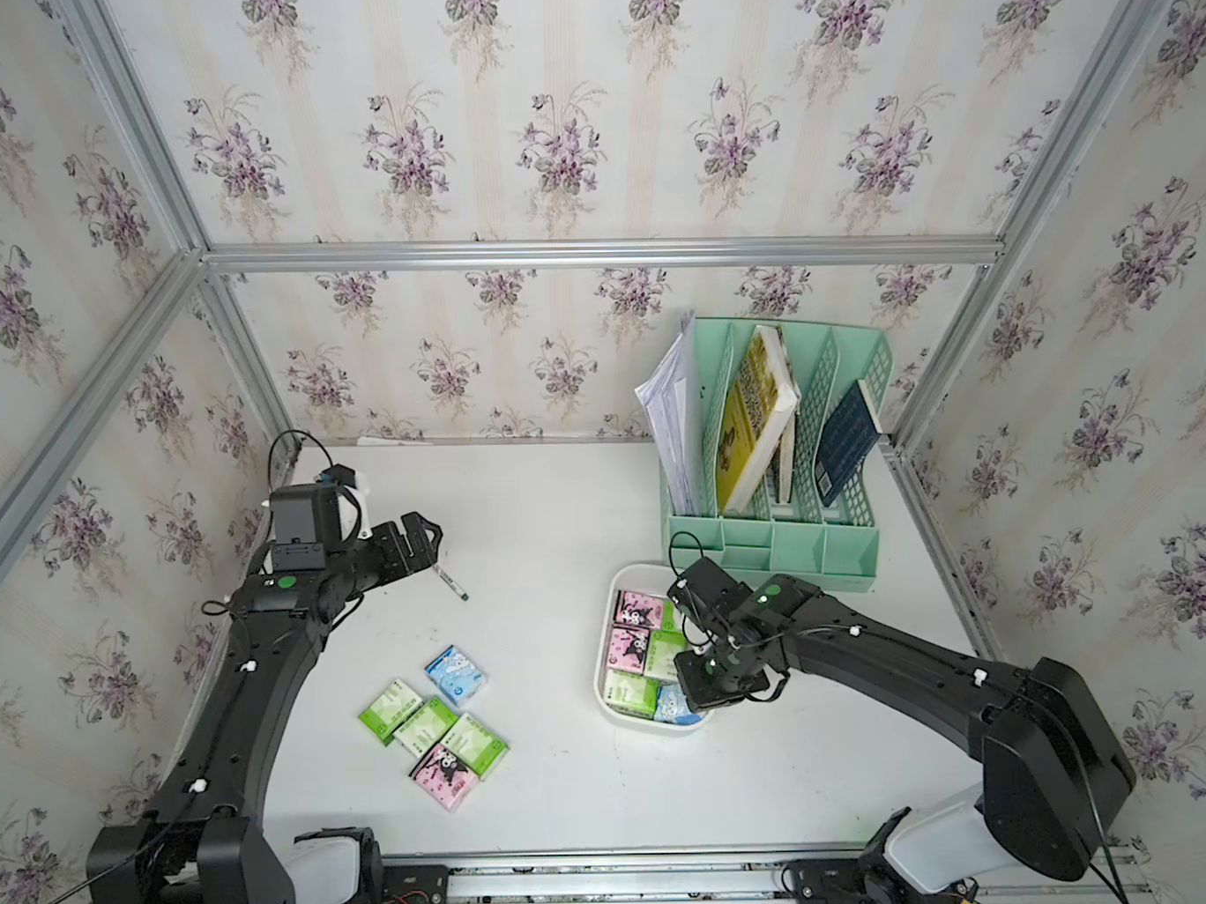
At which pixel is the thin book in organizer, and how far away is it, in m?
(786, 460), 1.053 m
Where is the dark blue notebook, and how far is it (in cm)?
(840, 452), 108.7 cm
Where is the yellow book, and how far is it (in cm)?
(744, 457), 100.4 cm
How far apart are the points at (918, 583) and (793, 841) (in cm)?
45.9
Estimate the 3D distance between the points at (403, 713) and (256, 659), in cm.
39.8
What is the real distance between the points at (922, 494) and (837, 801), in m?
0.65
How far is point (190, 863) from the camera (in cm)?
42.7
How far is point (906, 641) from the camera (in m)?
0.53
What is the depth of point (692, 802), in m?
0.85
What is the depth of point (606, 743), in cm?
87.4
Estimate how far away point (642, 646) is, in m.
0.93
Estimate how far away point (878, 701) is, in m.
0.53
